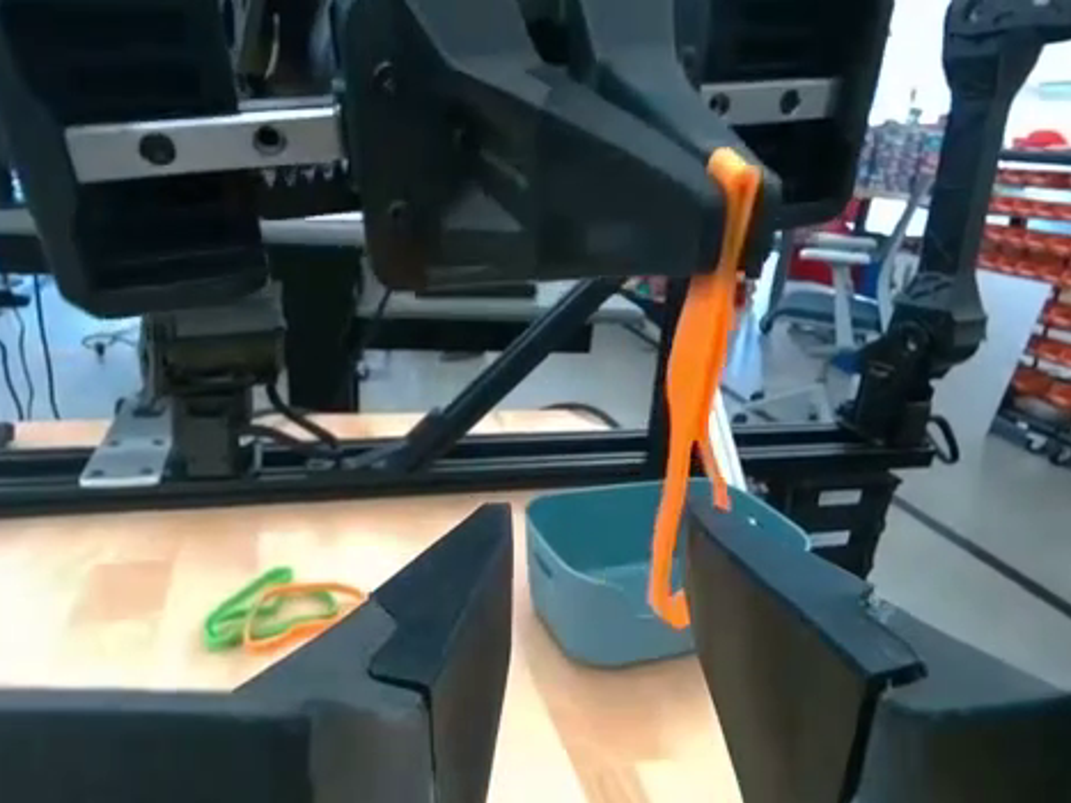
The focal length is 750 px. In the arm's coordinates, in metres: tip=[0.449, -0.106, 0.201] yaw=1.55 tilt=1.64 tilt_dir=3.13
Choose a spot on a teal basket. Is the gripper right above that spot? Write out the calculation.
Teal basket: pixel (588, 538)
Spot straight below the gripper: (599, 549)
Offset right in the picture: about 0.033 m
Offset up in the picture: about 0.328 m
Picture right, in the arm's axes = (cos(yaw), sin(yaw)) = (cos(1.55), sin(1.55)) = (0.021, 1.000)
Picture up, in the arm's axes = (-sin(yaw), cos(yaw)) = (-1.000, 0.021)
Move = offset right * picture right + offset up * picture up = 0.033 * (0.021, 1.000) + 0.328 * (-1.000, 0.021) = (-0.327, 0.040) m
Goal = tip + move = (0.449, -0.106) + (-0.327, 0.040) = (0.122, -0.066) m
Length of the move = sqrt((-0.327)^2 + 0.040^2) = 0.329 m
Lined up (within 0.02 m)? 0.329 >= 0.02, so no
